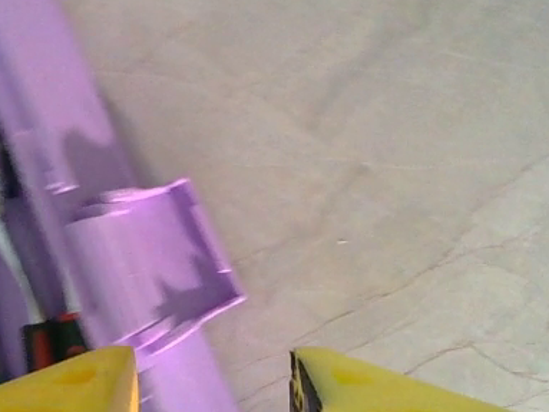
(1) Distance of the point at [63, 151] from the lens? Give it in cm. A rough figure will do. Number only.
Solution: 15
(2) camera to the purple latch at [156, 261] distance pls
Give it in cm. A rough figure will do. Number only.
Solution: 17
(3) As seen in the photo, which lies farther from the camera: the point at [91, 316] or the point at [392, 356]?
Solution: point at [392, 356]
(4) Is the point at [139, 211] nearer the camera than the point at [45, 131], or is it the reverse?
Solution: point at [45, 131]
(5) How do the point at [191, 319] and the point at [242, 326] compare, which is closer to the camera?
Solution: point at [191, 319]
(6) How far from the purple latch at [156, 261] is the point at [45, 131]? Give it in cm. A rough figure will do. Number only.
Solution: 5
